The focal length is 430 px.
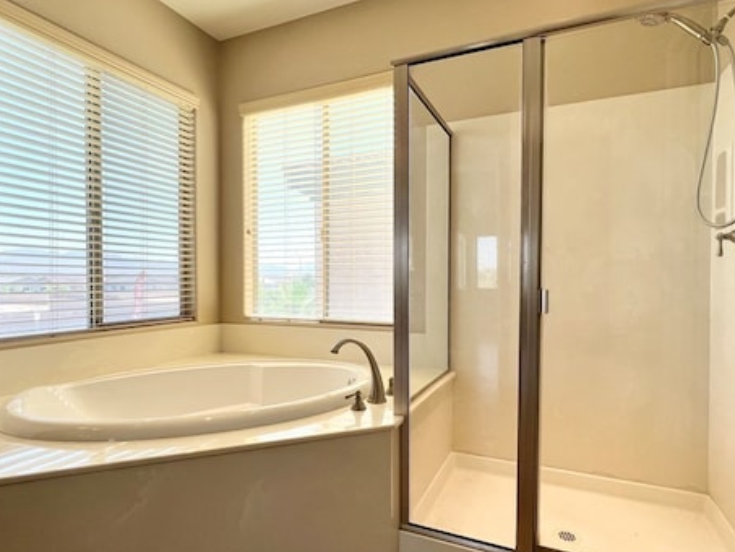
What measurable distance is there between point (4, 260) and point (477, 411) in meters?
2.25

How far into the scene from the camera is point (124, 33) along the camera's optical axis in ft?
7.53

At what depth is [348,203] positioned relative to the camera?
99.8 inches

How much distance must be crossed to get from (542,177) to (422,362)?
36.6 inches

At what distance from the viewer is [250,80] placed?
280 centimetres

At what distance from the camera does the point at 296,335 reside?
104 inches

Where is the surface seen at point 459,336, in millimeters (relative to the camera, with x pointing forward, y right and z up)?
(2289, 503, -330)

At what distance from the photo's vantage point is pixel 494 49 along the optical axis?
1520 mm

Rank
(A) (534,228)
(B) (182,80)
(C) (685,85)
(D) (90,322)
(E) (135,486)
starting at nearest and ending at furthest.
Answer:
(E) (135,486), (A) (534,228), (C) (685,85), (D) (90,322), (B) (182,80)

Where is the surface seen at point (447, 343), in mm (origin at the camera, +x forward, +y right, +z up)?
(2254, 427, -359)

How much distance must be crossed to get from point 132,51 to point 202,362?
1711mm

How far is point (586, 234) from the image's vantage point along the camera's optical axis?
203cm

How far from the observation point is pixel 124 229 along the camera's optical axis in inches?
91.5

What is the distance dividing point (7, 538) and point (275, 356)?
163 cm

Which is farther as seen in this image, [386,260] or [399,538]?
[386,260]

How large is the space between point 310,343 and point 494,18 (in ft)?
6.57

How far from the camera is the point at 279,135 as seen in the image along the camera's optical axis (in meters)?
2.74

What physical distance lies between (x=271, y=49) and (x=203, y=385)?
6.74 feet

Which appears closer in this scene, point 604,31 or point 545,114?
point 545,114

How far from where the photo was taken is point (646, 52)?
1.86 metres

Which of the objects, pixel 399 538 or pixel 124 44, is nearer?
pixel 399 538

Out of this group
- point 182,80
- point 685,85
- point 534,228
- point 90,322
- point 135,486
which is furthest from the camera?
point 182,80

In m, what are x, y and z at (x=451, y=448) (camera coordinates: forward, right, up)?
(2.21, 0.45, -0.91)
